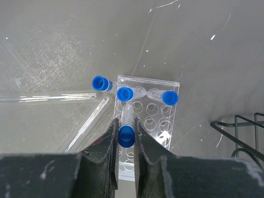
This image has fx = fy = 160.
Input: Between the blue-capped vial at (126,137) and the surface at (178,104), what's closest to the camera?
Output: The blue-capped vial at (126,137).
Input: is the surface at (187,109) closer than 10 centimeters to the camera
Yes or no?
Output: No.
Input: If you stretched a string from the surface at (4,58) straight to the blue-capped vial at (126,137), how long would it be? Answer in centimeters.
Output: 24 centimeters.
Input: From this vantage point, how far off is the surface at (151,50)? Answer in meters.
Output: 0.22 meters.
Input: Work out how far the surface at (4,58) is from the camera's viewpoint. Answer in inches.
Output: 9 inches.
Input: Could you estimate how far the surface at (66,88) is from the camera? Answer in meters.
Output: 0.24 meters.
